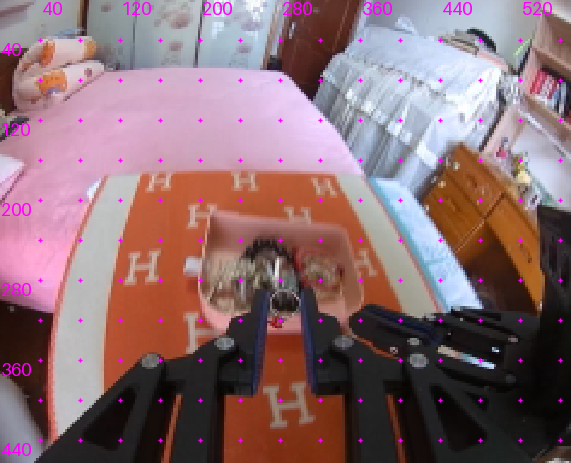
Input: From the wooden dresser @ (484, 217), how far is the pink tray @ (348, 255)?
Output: 1091 millimeters
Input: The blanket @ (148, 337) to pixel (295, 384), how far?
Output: 181 millimeters
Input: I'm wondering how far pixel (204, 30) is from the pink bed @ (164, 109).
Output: 2047 millimeters
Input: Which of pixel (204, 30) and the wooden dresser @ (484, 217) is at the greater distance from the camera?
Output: pixel (204, 30)
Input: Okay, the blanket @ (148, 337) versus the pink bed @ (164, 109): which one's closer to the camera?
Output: the blanket
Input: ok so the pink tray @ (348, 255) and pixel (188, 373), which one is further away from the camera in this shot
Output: the pink tray @ (348, 255)
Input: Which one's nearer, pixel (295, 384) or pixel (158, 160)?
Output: pixel (295, 384)
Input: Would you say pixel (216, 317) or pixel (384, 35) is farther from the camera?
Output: pixel (384, 35)
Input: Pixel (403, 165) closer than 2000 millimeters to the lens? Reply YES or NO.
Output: YES
